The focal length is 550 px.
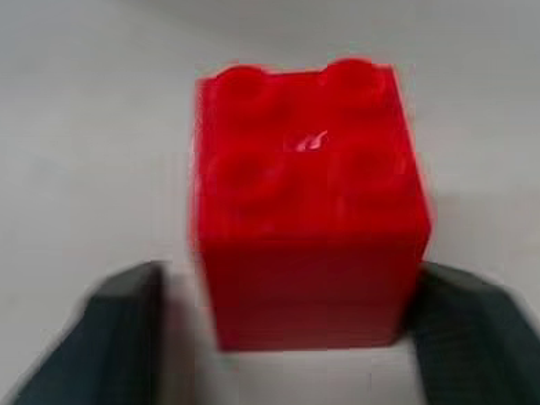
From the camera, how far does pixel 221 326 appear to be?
0.09 meters

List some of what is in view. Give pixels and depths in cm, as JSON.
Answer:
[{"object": "red cube", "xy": [308, 203], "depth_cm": 7.9}]

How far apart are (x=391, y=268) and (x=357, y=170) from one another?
0.70 inches

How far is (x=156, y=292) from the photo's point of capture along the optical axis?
0.09m

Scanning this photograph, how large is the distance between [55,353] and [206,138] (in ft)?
0.13

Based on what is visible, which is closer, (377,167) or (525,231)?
(377,167)

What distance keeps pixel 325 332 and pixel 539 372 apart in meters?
0.04

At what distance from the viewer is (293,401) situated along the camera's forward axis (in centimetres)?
9.7

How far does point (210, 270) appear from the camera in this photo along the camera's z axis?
0.272 feet

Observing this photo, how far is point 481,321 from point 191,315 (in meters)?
0.05

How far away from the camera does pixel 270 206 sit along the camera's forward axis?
7.9cm

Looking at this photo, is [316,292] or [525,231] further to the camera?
[525,231]

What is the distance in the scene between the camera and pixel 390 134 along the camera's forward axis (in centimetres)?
8.6

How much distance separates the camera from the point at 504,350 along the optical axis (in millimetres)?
73

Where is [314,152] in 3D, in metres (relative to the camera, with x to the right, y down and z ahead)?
(0.007, -0.008, 0.084)

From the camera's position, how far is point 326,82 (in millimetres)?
91

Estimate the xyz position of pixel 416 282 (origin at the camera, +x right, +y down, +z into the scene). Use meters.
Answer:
(0.025, 0.014, 0.094)
